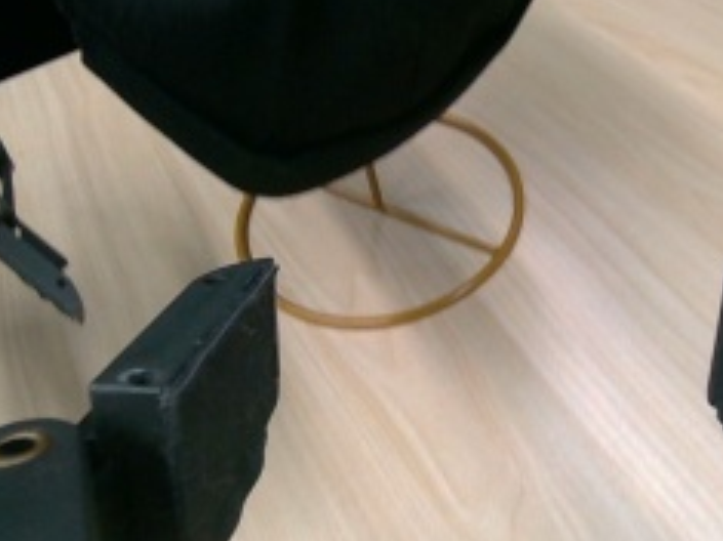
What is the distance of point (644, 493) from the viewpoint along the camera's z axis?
251mm

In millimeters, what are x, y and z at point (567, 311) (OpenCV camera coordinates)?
(97, 20, 308)

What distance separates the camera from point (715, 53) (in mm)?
394

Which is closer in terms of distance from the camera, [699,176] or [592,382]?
[592,382]

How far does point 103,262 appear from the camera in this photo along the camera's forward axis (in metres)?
0.393

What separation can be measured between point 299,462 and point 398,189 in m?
0.163

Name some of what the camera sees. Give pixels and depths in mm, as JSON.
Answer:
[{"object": "cap", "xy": [287, 10], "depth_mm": 179}]

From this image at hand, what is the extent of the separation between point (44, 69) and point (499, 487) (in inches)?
18.54

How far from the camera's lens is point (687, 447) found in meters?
0.258

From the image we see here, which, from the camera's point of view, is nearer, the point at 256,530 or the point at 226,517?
the point at 226,517

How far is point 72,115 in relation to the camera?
490mm

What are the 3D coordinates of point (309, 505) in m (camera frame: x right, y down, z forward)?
(-0.021, 0.096, 0.280)

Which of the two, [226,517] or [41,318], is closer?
[226,517]

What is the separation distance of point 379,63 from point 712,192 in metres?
0.223

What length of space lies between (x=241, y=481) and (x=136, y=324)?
0.293m

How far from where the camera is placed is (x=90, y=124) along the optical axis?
47.9cm

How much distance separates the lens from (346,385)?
0.310m

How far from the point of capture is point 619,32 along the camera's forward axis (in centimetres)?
42.8
